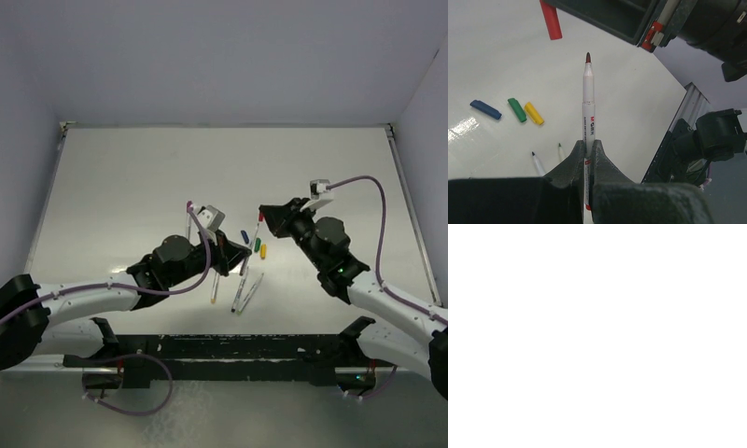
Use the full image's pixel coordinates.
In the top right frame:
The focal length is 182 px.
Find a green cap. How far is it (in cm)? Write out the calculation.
Pixel: (517, 109)
Opposite edges: (510, 98), (524, 121)
Span in the image = √((524 − 510)² + (121 − 98)²) = 27 px
True span ≈ 4.3 cm
Distance from the camera = focal length × true span ÷ span in the image = 182 × 4.3 ÷ 27 = 29.0 cm
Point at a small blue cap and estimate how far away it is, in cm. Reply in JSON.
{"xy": [486, 109], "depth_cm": 26.2}
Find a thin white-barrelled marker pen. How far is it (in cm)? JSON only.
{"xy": [588, 100], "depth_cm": 13.1}
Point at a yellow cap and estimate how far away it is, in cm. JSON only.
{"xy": [534, 113], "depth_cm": 29.6}
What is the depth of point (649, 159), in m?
0.391
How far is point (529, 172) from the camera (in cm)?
26.4
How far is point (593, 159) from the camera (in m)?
0.103
